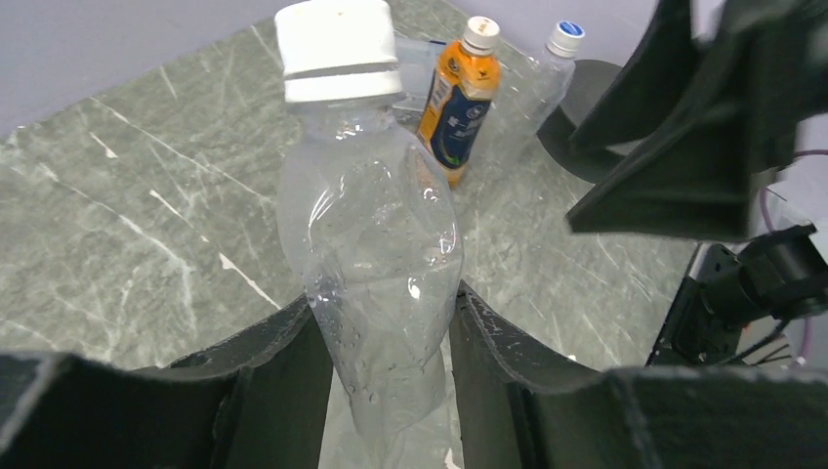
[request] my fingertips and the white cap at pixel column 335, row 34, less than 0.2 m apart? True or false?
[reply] true
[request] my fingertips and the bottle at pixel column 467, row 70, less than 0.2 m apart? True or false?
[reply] false
